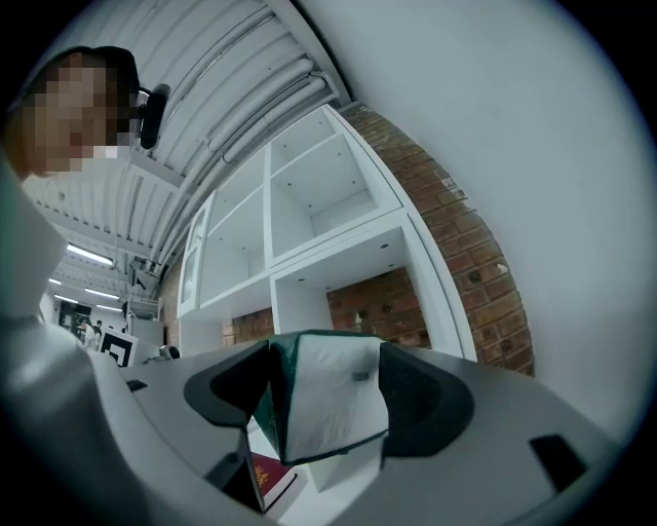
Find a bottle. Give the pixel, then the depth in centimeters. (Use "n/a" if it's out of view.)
n/a
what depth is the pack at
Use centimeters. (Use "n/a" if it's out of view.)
7.1
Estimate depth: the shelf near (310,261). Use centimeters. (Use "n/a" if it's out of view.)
28.2
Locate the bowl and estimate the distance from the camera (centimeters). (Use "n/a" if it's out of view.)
n/a
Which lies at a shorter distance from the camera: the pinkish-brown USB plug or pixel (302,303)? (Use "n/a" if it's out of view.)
n/a
